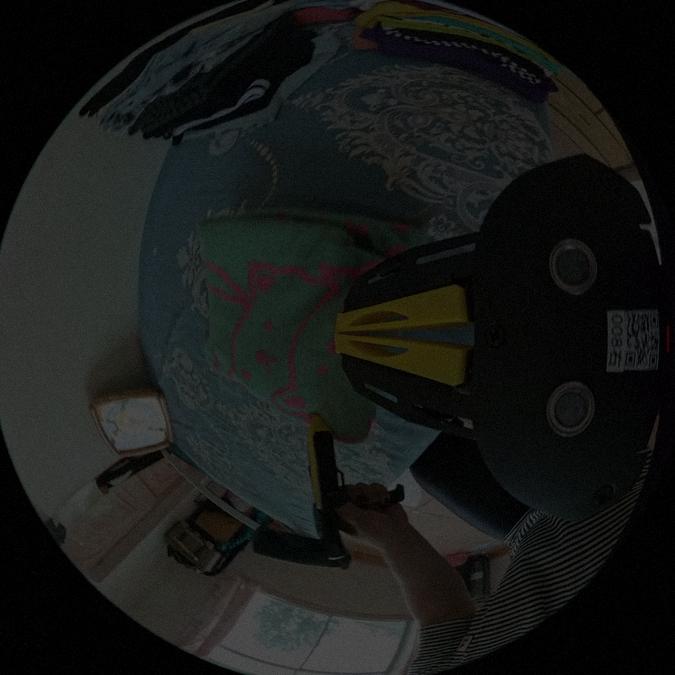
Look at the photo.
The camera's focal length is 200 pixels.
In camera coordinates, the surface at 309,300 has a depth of 25 cm.
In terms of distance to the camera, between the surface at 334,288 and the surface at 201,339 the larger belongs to the surface at 201,339.
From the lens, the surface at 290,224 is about 22 cm away.
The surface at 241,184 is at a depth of 33 cm.
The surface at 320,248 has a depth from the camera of 23 cm.
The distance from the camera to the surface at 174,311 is 49 cm.
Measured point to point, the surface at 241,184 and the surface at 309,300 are 36 cm apart.
